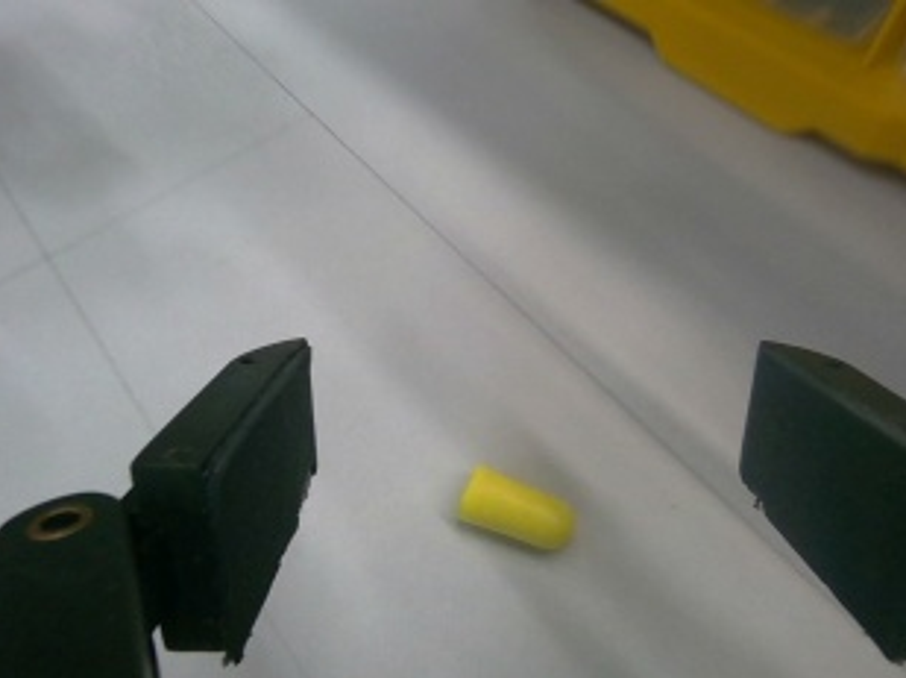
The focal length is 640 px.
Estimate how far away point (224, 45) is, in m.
0.23
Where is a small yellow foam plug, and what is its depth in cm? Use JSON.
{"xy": [511, 509], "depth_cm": 13.4}
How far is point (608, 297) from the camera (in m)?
0.17
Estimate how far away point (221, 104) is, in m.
0.22
